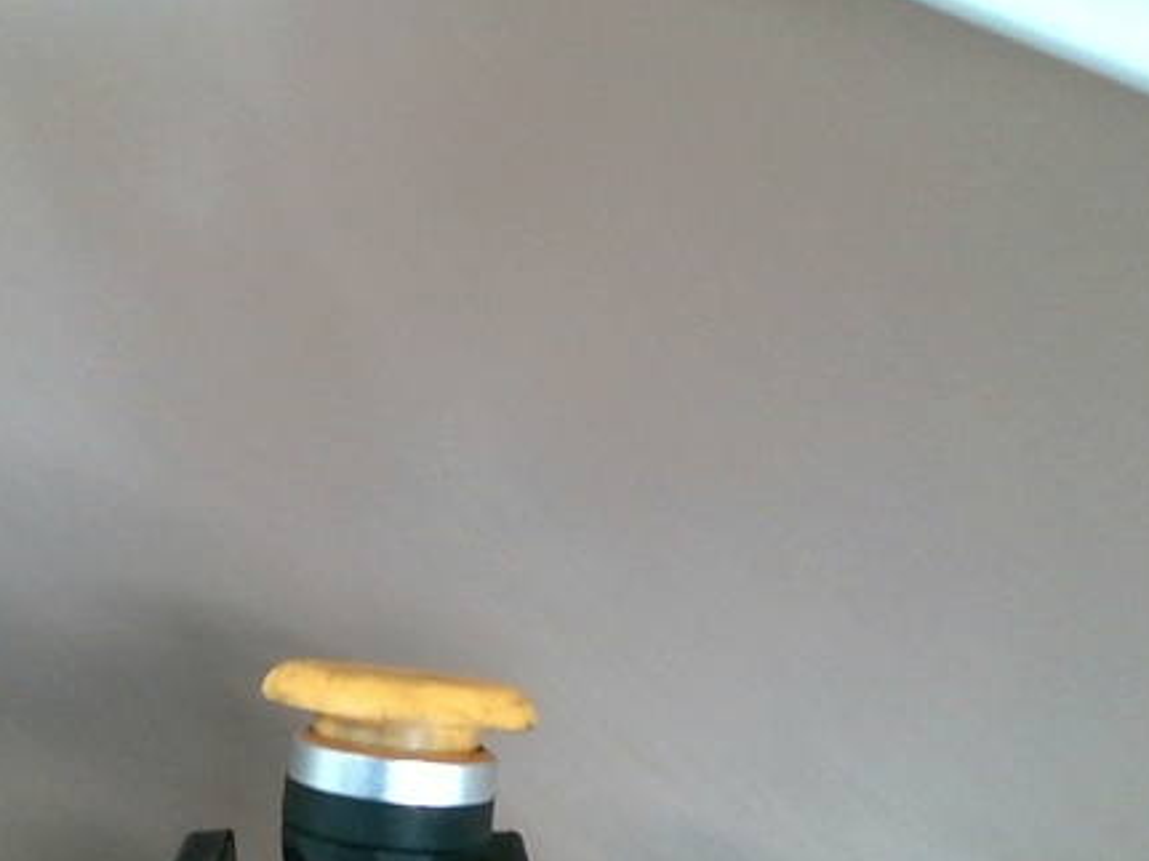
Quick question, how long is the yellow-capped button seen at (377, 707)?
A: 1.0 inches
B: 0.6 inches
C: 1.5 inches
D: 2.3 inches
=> C
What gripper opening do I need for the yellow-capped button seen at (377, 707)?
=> 0.4 inches.
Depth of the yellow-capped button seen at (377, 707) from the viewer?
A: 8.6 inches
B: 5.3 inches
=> B
